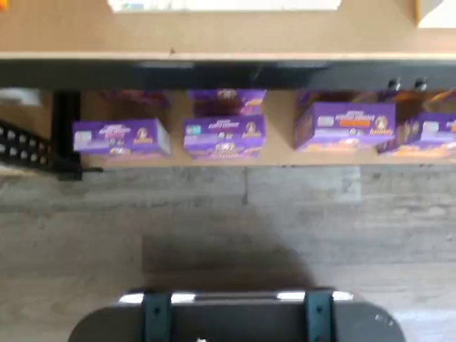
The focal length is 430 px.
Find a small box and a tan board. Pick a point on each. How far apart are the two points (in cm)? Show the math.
Small box: pixel (233, 137), depth ≈ 72.1 cm
Tan board: pixel (368, 28), depth ≈ 27.5 cm
Difference across the image ≈ 9.0 cm
Depth difference = 72.1 - 27.5 = 44.6 cm
Straight-line distance = √(difference across the image² + depth difference²) = √(9.0² + 44.6²) = 45.5 cm
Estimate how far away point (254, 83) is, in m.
0.324
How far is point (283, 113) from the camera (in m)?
0.936
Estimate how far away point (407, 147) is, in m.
0.808
